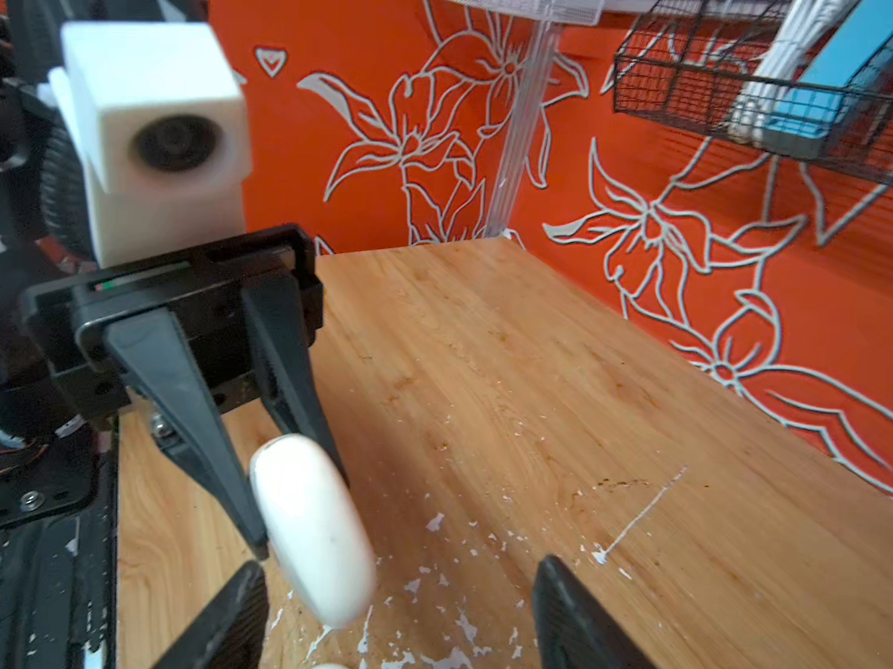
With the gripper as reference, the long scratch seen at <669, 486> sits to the right.
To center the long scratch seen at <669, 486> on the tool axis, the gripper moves 0.275 m to the right and 0.214 m down.
